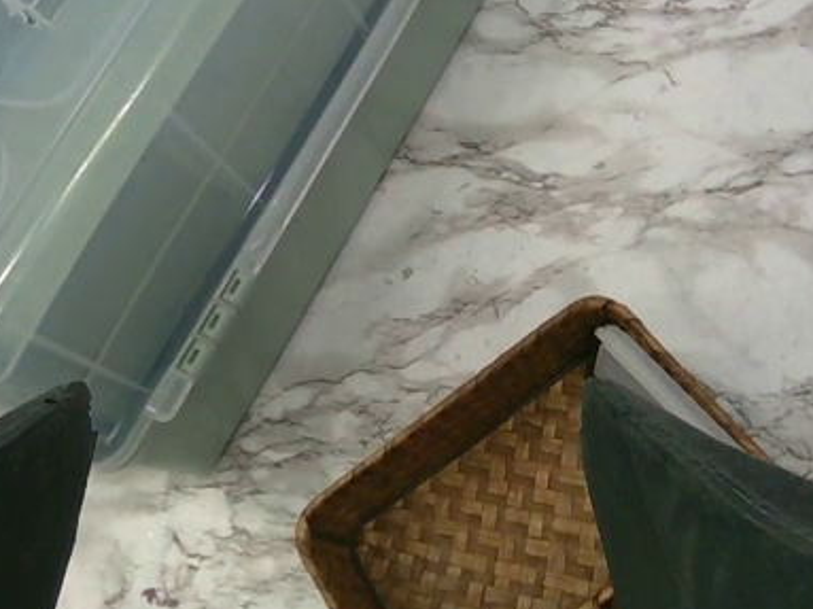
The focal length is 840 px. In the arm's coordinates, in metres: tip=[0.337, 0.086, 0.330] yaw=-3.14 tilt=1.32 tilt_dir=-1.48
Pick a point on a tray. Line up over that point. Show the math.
Tray: pixel (455, 554)
Spot straight below the gripper: (559, 575)
Gap right in the picture ≈ -0.052 m
Gap up in the picture ≈ 0.013 m
Picture right, in the arm's axes = (cos(yaw), sin(yaw)) = (cos(-3.14), sin(-3.14)) = (-1.000, -0.002)
Picture up, in the arm's axes = (-sin(yaw), cos(yaw)) = (0.002, -1.000)
Move = gap right × picture right + gap up × picture up = -0.052 × (-1.000, -0.002) + 0.013 × (0.002, -1.000) = (0.052, -0.013) m
Goal = tip + move = (0.337, 0.086) + (0.052, -0.013) = (0.389, 0.073) m
Distance to move = √(0.052² + (-0.013)²) = 0.054 m
Lined up to begin with (within 0.02 m)? 0.054 ≥ 0.02, so no
